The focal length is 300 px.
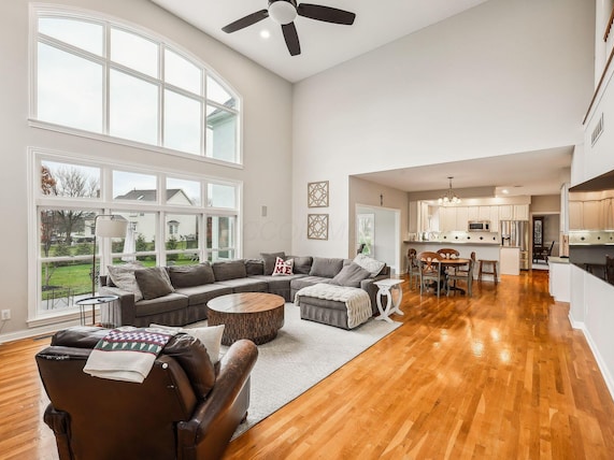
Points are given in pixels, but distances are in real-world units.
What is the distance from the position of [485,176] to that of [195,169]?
20.8 ft

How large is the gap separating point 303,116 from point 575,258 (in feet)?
20.5

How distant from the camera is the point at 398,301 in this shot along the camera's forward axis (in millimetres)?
4891

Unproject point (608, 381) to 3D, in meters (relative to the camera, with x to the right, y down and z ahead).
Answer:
(2.75, 1.38, 2.76)

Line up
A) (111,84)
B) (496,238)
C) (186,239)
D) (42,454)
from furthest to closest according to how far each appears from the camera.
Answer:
(496,238)
(186,239)
(111,84)
(42,454)

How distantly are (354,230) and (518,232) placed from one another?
6.02 metres

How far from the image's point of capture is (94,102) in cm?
467

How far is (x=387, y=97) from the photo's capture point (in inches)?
247

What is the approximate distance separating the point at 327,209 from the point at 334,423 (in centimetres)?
538

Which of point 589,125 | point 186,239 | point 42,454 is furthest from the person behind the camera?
point 186,239

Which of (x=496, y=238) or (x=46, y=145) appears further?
(x=496, y=238)

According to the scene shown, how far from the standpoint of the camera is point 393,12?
212 inches

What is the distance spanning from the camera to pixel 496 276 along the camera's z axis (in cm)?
812

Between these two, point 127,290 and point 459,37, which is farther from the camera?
point 459,37

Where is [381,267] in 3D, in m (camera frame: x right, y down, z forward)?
(1.25, 0.63, 5.13)

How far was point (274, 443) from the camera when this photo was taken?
6.62 ft

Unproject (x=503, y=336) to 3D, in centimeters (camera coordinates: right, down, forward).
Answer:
(260, 141, 401)

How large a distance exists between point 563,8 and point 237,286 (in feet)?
21.6

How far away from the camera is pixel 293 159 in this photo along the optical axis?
795 cm

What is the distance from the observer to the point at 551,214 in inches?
417

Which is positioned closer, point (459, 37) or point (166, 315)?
point (166, 315)

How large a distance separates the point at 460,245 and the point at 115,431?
30.4 ft

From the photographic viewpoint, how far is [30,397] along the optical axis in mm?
2581
